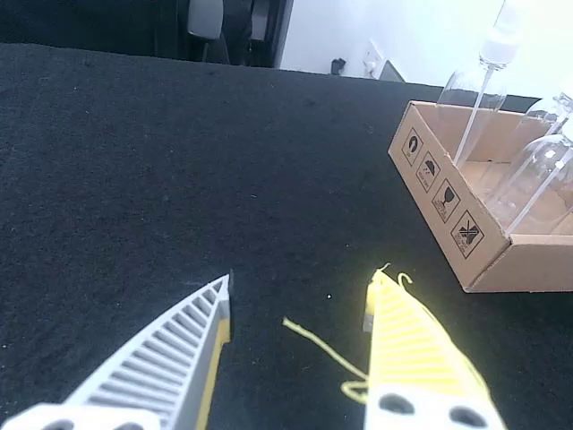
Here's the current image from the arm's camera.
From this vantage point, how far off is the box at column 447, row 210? Roughly 27.7 cm from the viewpoint.
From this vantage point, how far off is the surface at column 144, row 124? Roughly 32.6 cm from the viewpoint.
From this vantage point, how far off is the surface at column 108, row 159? Roughly 29.2 cm from the viewpoint.
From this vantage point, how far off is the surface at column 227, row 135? Roughly 33.5 cm from the viewpoint.
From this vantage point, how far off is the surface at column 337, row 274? Roughly 25.4 cm from the viewpoint.
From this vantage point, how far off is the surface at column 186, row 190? Roughly 28.3 cm from the viewpoint.
